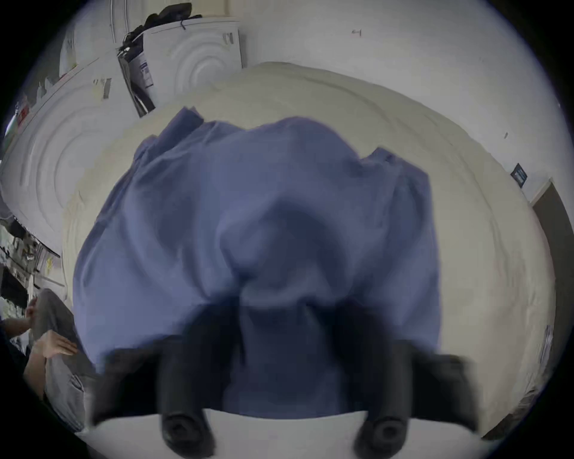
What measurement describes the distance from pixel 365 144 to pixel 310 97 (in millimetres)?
187

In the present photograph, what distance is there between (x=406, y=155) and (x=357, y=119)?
103 millimetres

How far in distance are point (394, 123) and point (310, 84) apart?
252mm

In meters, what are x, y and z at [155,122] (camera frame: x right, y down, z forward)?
(-0.318, -0.260, 0.269)

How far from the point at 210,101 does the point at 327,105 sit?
0.851ft

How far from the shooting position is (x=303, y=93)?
0.286 meters

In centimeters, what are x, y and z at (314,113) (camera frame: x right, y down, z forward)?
(4.4, -19.0, 23.1)

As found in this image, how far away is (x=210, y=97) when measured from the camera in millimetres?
307

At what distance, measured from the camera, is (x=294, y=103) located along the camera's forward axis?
0.254 m

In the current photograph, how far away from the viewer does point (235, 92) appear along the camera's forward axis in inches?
12.17

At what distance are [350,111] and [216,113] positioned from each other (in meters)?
0.242

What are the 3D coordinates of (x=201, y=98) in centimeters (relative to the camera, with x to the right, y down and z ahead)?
(-22.3, -34.3, 31.4)

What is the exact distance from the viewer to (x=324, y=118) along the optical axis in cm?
22.2

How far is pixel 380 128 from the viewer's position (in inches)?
8.59

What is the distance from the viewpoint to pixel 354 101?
0.279m

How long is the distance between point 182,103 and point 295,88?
11.68 inches

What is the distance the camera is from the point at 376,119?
0.780ft

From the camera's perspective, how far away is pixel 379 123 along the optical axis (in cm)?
22.8
